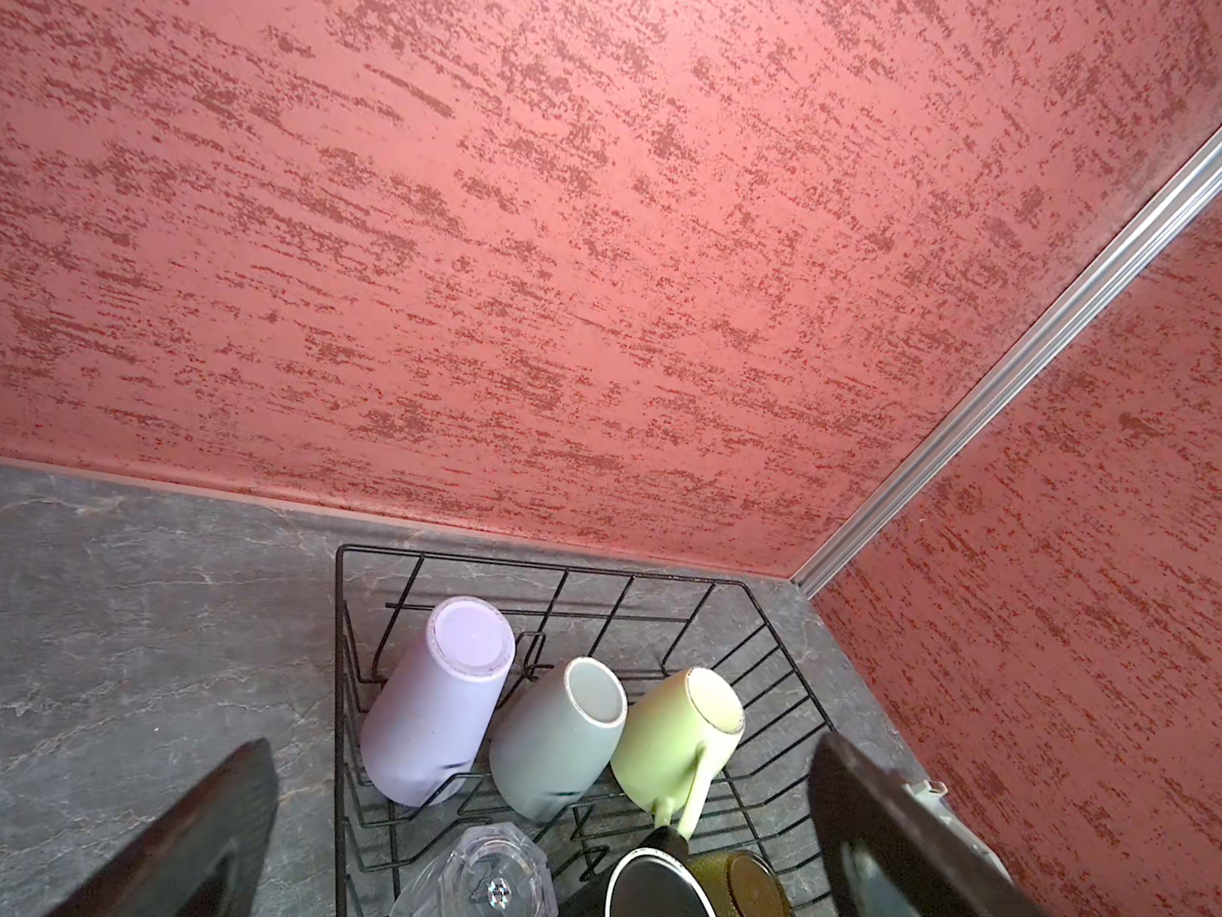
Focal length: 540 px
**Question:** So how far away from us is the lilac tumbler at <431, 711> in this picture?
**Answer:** 33.4 cm

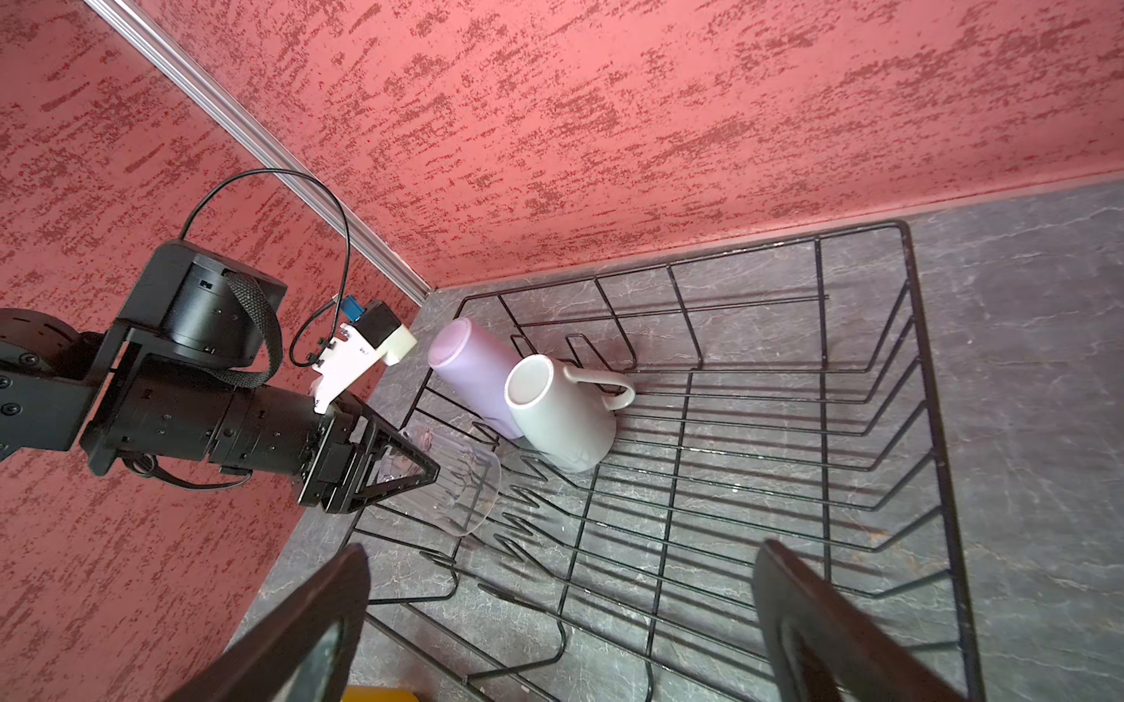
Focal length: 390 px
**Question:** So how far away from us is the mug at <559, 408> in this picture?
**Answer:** 34.0 cm

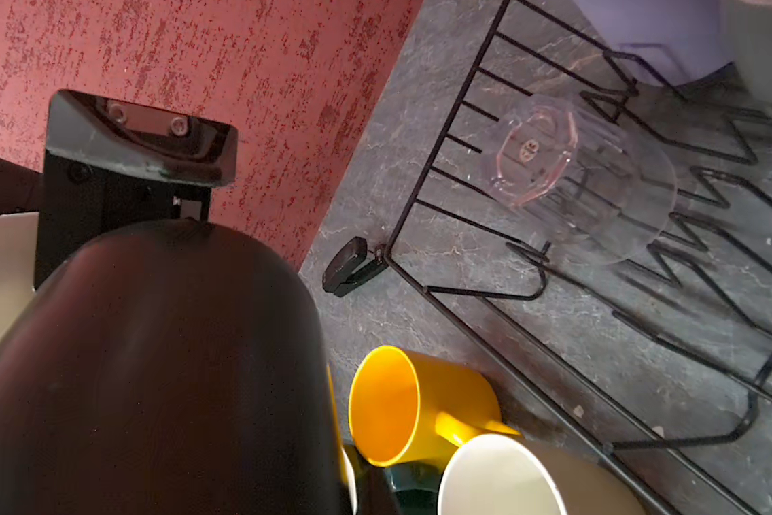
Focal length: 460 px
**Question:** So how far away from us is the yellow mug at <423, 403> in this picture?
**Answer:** 31.4 cm

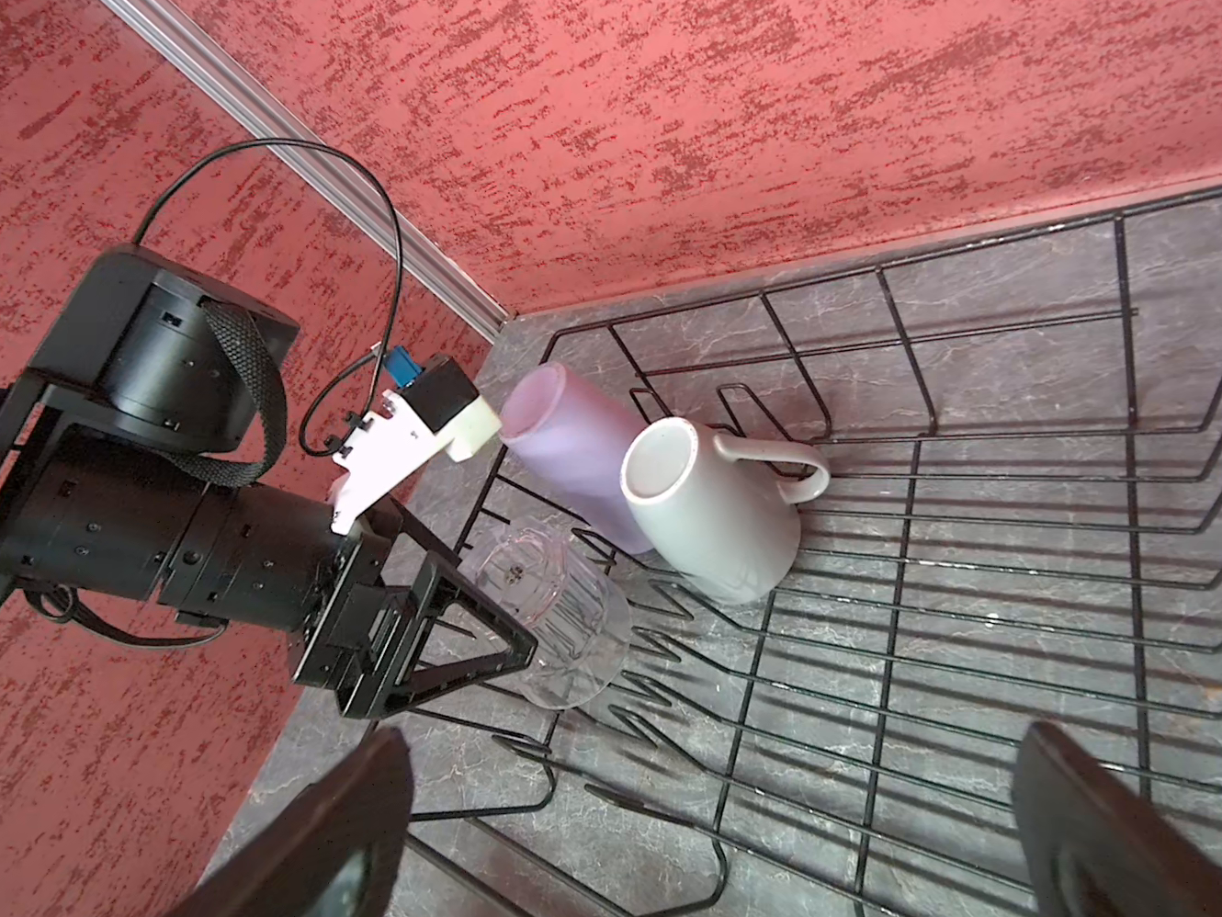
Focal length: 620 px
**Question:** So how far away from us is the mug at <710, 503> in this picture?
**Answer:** 33.5 cm

